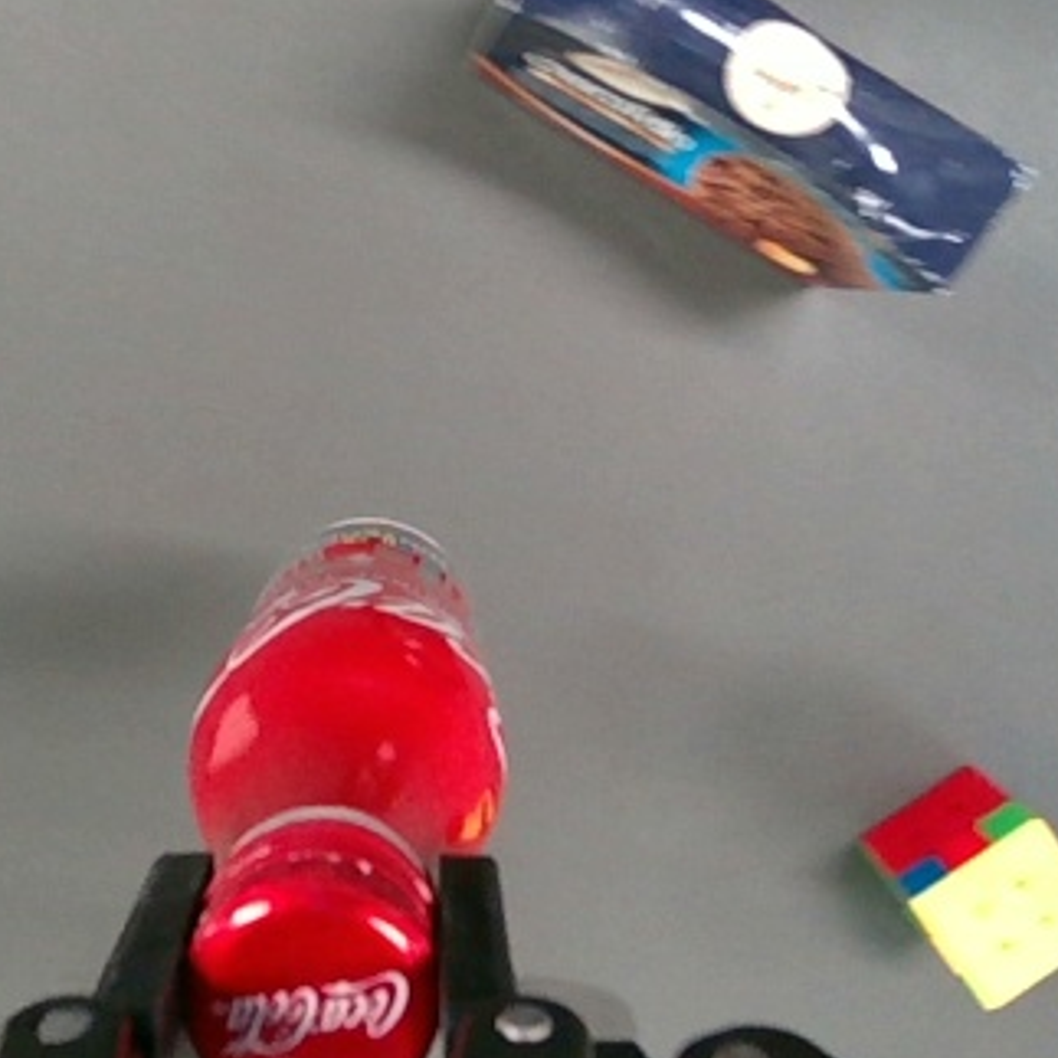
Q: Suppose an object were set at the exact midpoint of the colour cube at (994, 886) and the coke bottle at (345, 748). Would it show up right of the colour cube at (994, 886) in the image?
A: no
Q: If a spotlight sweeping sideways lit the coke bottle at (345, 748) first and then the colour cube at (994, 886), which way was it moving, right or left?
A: right
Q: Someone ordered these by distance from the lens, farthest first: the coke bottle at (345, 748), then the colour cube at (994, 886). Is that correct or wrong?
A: wrong
